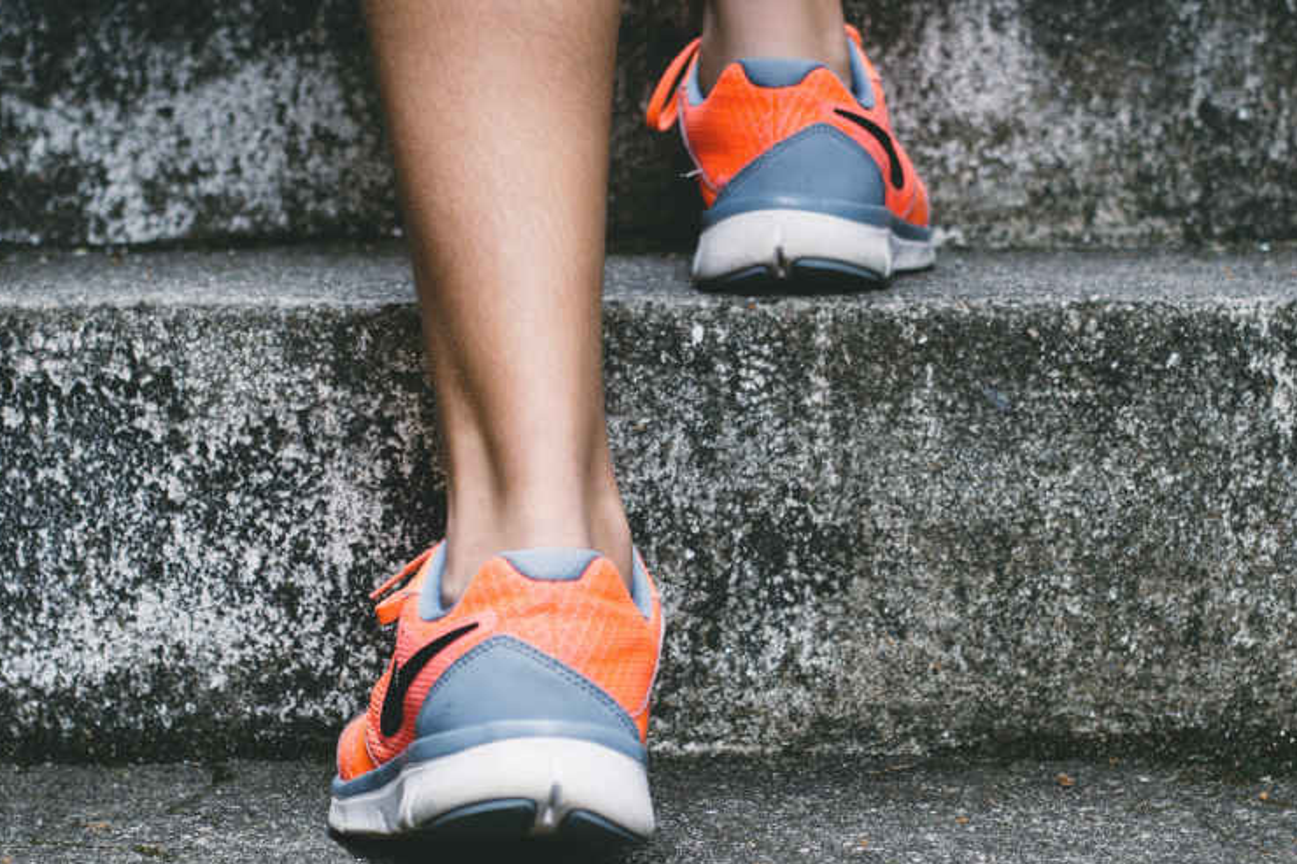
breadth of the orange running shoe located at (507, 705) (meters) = 0.105
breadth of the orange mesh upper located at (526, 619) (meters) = 0.075
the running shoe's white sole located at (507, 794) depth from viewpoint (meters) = 0.442
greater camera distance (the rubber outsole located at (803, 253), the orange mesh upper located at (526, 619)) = rubber outsole
